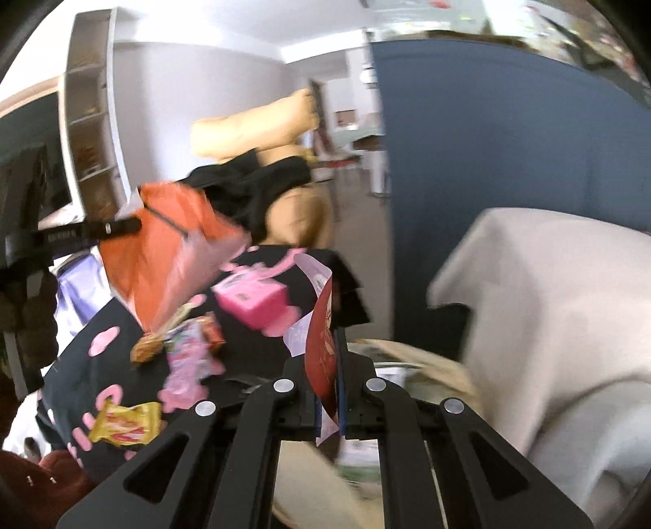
Identify whichever of the blue wall panel seen at x=488, y=130 and point x=300, y=361 lies farther from the camera.
Answer:
the blue wall panel seen at x=488, y=130
Depth estimate for point x=394, y=232, please. (in inches)
Answer:
16.3 inches
What's the camera depth reading for point x=164, y=391 (inches)?
Answer:
10.6 inches
